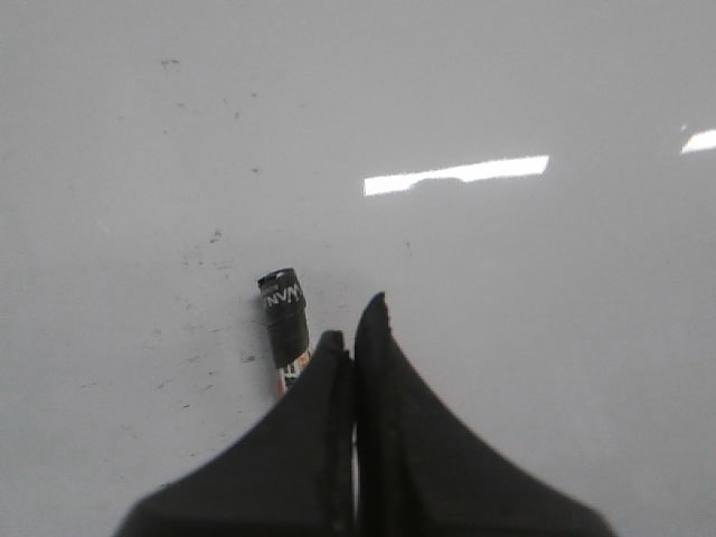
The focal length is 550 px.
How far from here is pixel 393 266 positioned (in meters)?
0.293

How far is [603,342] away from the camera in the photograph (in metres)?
0.300

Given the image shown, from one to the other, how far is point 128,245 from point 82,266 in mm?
26

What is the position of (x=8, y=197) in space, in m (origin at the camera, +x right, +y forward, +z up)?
(-0.179, 0.282, 0.024)

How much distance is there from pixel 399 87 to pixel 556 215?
0.352 ft

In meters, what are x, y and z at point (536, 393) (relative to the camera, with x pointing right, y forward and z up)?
(0.097, 0.301, -0.082)

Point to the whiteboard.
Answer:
[526, 337]

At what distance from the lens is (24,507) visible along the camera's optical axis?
294mm

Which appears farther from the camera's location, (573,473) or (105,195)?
(573,473)

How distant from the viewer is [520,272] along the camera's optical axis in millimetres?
295

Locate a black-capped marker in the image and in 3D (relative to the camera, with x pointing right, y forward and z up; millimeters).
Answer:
(285,314), at (-35, 262, -34)

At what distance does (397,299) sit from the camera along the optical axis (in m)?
0.294

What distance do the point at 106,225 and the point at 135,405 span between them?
9.6 cm

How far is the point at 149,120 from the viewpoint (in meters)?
0.282

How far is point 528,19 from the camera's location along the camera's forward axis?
286mm

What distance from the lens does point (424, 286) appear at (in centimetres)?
29.4

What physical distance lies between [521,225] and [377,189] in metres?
0.080
